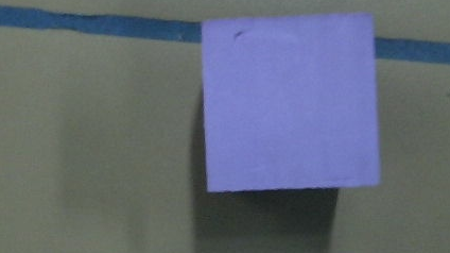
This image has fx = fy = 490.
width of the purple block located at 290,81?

It's about 59 millimetres across.

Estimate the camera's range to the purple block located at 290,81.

Estimated at 169 millimetres.

